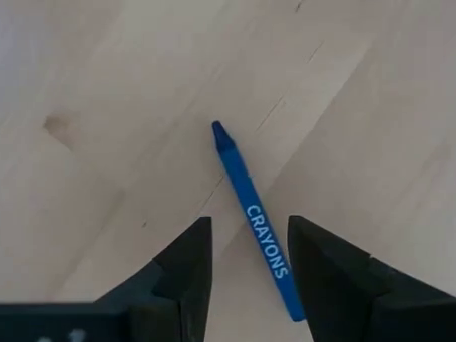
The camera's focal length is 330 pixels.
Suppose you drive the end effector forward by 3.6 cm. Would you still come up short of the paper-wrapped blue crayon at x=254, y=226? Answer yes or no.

No.

